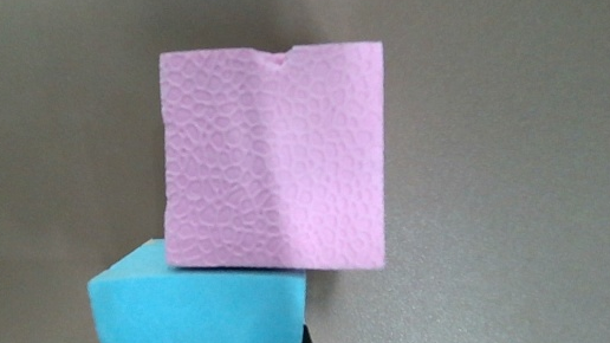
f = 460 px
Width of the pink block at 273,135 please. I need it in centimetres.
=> 5.7
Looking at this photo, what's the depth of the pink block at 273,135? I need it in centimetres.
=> 12.0
